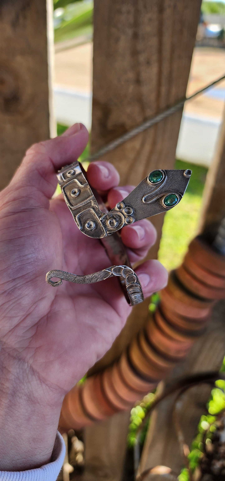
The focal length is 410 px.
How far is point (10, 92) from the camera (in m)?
0.28
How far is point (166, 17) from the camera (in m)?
0.24
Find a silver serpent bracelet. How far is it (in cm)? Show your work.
Position in the image: (115, 219)
Edge pixels: (59, 285), (157, 169)
Apparent size = sqrt((157 - 59)**2 + (285 - 169)**2) = 152 px
Real size ~ 7.8 cm
Depth = focal length * real size / apparent size = 410 * 7.8 / 152 = 21.0 cm
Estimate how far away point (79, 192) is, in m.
0.22
